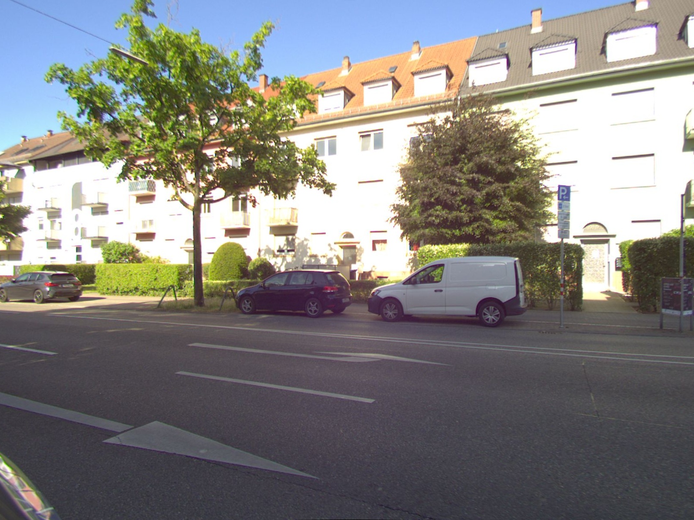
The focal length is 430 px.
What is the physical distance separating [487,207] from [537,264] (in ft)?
13.8

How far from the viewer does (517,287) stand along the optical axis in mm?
10929

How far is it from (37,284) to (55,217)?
24643 mm

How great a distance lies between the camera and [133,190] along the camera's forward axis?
3443cm

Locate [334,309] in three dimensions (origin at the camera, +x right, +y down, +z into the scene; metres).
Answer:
(-0.37, 1.49, 13.39)

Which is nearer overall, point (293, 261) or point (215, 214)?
point (293, 261)

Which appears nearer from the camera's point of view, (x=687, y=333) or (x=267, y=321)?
(x=687, y=333)

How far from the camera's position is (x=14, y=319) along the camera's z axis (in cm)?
1297

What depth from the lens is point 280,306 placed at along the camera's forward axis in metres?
13.9

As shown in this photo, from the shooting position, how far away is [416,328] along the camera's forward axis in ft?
36.6

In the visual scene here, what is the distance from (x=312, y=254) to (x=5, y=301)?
52.2ft

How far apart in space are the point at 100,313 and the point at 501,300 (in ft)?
44.7

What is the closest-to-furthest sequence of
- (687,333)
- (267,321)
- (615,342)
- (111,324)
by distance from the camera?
(615,342) → (687,333) → (111,324) → (267,321)

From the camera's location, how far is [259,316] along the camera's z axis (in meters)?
14.5

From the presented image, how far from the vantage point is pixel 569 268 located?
47.4 feet

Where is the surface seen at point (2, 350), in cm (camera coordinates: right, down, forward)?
(-616, 157, 783)

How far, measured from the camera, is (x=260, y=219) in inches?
1164

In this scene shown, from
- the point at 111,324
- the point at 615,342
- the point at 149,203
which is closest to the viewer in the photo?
the point at 615,342

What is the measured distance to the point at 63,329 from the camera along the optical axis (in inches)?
413

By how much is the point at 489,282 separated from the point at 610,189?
13.2 m

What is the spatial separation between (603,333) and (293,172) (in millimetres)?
10538

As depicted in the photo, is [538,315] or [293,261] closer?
[538,315]

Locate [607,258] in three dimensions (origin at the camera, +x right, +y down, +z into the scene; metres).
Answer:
(12.49, -0.05, 20.61)
